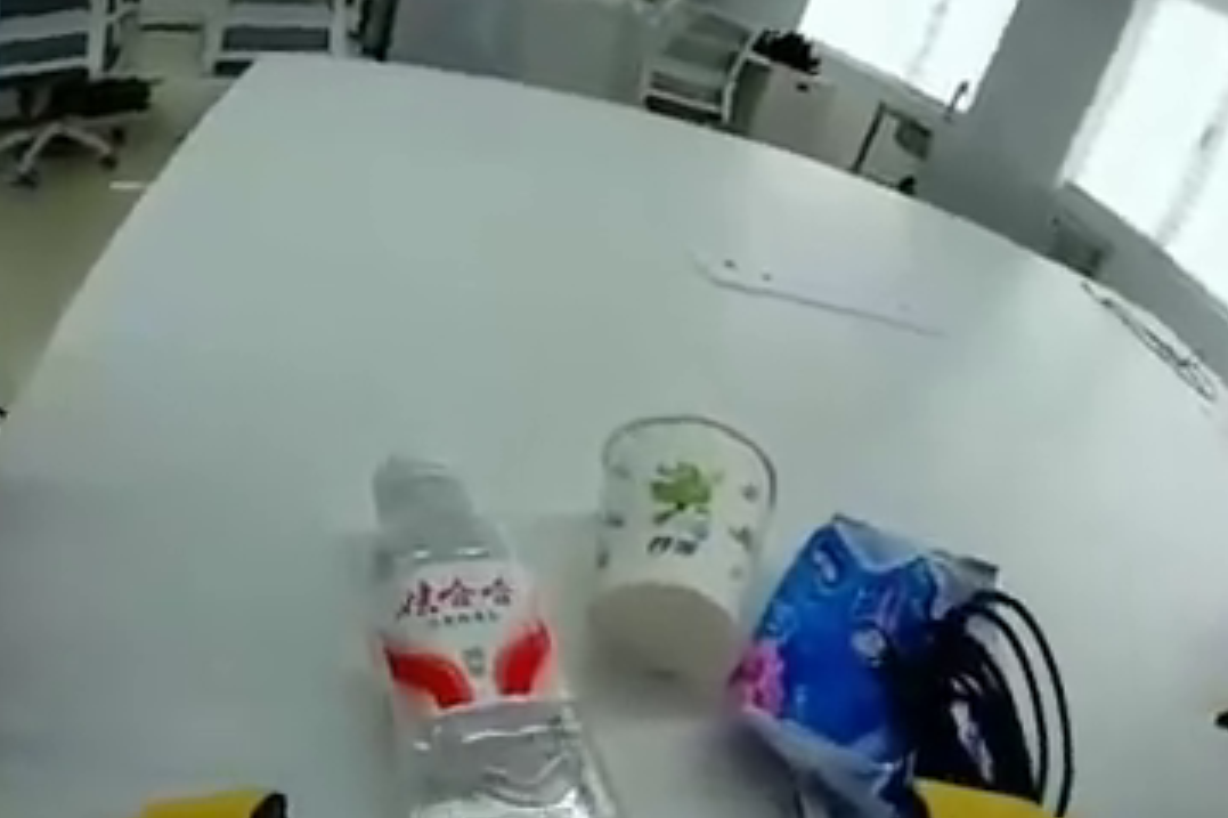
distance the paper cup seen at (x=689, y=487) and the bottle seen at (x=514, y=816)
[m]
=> 0.132 m.
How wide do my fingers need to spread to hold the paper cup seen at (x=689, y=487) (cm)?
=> 5.4 cm.
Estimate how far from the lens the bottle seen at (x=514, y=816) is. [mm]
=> 171 mm.
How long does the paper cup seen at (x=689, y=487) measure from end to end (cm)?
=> 9.5 cm.
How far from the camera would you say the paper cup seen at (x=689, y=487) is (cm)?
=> 25.7 cm.
